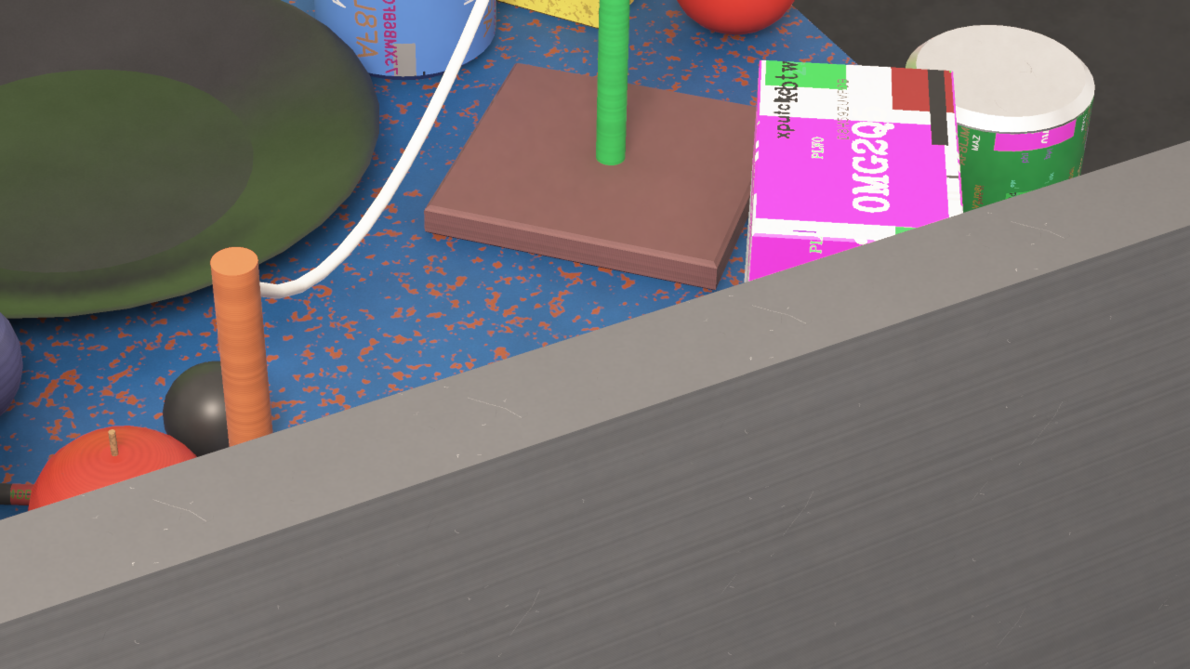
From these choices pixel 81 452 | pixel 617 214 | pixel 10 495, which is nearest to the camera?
pixel 81 452

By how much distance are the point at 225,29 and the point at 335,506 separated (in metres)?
0.824

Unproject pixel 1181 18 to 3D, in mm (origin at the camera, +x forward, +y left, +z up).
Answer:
(2433, -579, 312)

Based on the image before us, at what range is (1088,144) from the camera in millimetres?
2259

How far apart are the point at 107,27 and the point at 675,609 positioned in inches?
31.97

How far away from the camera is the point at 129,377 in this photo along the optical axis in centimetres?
98.0

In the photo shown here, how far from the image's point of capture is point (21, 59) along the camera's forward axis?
1.145 metres

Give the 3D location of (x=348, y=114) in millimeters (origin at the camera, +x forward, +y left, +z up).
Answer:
(1091, 109, 97)

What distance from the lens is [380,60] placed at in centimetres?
113.7

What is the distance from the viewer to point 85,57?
1.149m

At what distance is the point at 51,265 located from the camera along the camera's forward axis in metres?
1.029

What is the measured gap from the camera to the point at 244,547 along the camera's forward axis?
1.155 feet

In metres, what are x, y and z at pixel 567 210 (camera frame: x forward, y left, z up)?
(1.047, 0.012, 0.053)

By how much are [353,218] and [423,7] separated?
11.6cm

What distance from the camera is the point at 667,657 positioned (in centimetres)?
41.4

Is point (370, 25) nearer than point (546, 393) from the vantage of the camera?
No

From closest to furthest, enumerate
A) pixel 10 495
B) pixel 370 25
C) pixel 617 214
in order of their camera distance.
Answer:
pixel 10 495 → pixel 617 214 → pixel 370 25

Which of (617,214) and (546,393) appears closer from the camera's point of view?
(546,393)

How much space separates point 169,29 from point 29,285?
194 mm

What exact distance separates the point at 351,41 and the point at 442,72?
45mm

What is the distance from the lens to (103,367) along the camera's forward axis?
984 millimetres

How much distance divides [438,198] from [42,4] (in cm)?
24.3

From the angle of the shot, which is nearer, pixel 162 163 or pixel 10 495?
pixel 10 495
